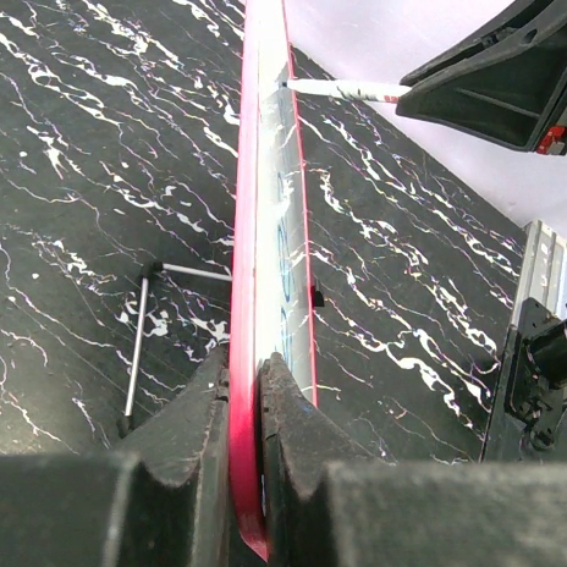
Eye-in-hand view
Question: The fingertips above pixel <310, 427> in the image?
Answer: Yep.

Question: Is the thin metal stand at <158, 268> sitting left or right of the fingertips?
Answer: My answer: left.

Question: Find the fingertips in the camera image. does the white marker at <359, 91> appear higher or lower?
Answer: The white marker at <359, 91> is higher in the camera image.

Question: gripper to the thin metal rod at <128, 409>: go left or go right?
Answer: Easy: left.

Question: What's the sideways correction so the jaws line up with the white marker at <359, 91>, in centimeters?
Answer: That's 7 centimeters to the right.

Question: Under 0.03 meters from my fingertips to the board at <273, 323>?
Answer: yep

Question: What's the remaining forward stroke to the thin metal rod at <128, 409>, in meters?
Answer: Approx. 0.10 meters.

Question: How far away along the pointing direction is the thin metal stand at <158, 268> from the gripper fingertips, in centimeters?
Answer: The thin metal stand at <158, 268> is 23 centimeters ahead.

